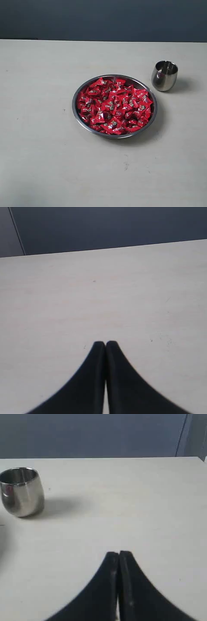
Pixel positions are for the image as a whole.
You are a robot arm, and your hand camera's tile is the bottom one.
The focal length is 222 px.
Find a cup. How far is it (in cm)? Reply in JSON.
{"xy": [21, 492], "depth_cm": 38.3}
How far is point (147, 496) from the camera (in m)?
0.501
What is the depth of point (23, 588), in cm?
30.0
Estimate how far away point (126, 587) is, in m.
0.081
